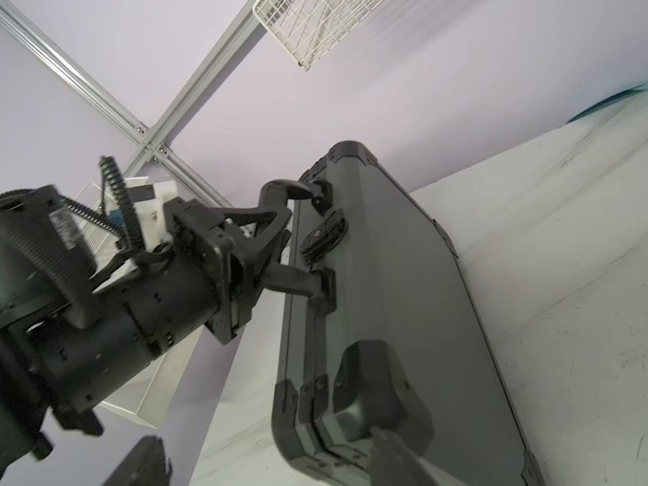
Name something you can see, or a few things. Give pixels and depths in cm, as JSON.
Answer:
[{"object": "black corner cap", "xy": [375, 390], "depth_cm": 20.8}]

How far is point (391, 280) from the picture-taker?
0.994 ft

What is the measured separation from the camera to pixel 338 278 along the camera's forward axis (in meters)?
0.29

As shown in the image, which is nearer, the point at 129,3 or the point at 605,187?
the point at 605,187

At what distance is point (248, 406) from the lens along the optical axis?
63.2 cm

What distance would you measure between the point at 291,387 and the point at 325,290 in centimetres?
7.5

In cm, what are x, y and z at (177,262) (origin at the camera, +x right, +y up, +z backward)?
(-10.4, -1.3, -23.4)

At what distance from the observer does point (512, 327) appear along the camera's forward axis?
1.401 ft

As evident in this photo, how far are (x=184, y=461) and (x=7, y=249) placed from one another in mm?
647

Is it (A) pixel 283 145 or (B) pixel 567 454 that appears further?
(A) pixel 283 145

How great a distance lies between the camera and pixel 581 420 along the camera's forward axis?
340 millimetres

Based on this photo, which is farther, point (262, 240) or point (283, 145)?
point (283, 145)

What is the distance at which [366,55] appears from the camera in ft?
1.81

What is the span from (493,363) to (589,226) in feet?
0.59

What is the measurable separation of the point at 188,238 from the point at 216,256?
0.091 feet

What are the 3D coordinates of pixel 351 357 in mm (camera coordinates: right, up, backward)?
(16, -68, -229)

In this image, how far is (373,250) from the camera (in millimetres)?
305

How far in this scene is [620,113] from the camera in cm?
51.0
